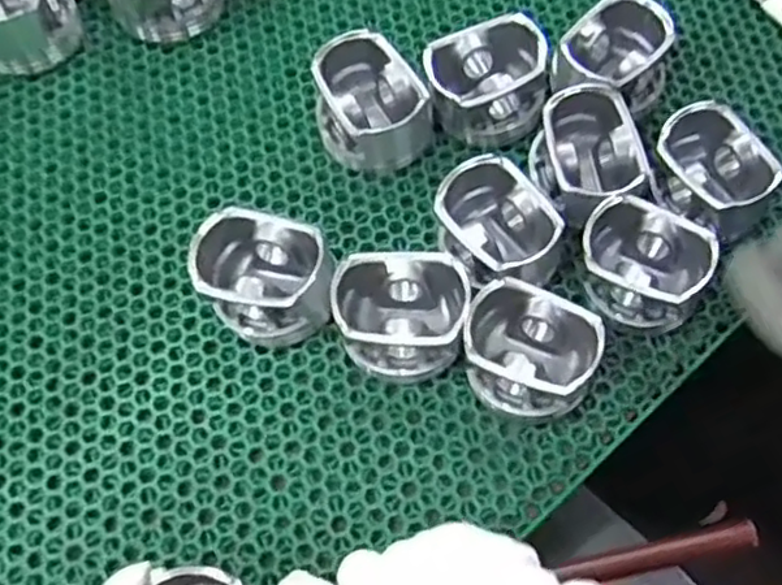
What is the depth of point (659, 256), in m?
0.453
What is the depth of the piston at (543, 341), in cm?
45.7
